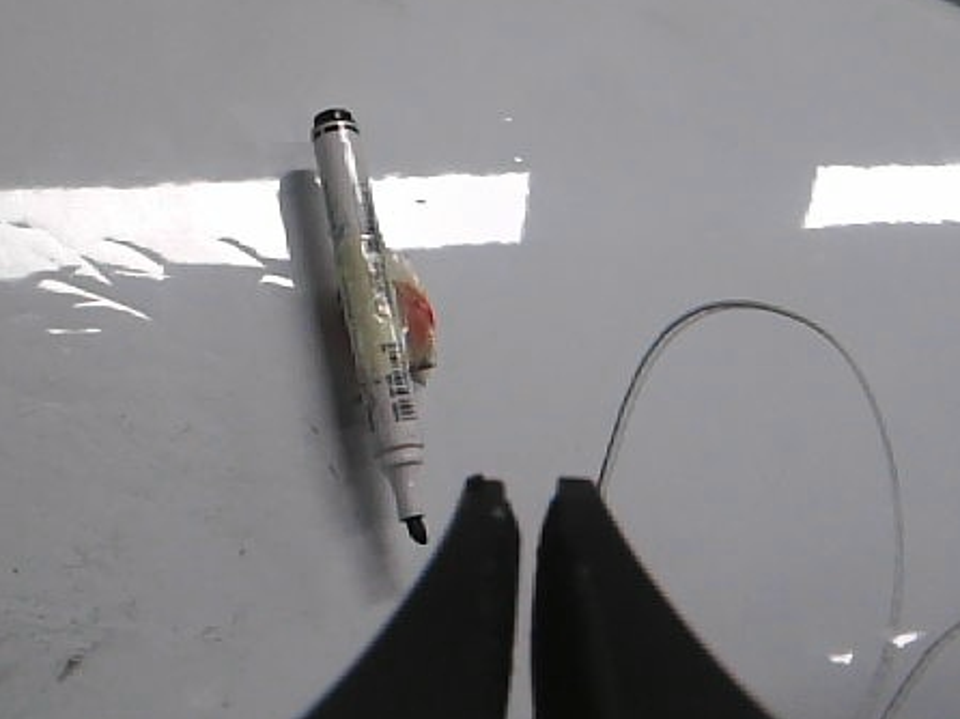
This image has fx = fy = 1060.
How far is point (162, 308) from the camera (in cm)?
31.1
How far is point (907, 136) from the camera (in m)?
0.53
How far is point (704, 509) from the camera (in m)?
0.37
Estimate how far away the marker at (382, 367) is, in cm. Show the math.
Physical size ≈ 13.9 cm
Edge pixels: (328, 110), (420, 544)
Size in the image = √((420 − 328)² + (544 − 110)²) = 444 px
Distance from the camera = focal length × physical size / size in the image = 1060 × 13.9 / 444 = 33.2 cm
